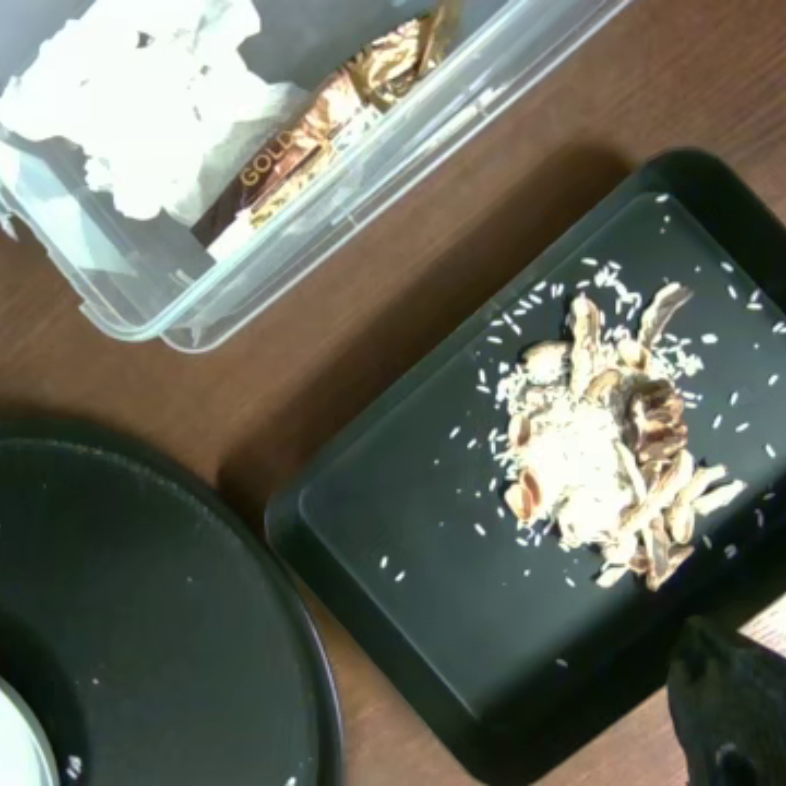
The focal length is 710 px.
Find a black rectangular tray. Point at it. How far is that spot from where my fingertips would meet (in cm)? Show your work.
Where the fingertips would meet: pixel (326, 650), depth ≈ 9.5 cm
Black rectangular tray: pixel (520, 653), depth ≈ 36.8 cm
Forward = object depth − fingertip depth = 36.8 − 9.5 = 27.3 cm
Right of the fingertips ≈ 10.1 cm
Down from the fingertips ≈ 10.3 cm
Total distance = √(forward² + right² + down²) = √(27.3² + 10.1² + 10.3²) = 30.9 cm
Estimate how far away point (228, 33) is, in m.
0.345
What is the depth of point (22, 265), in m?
0.405
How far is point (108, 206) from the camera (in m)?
0.369
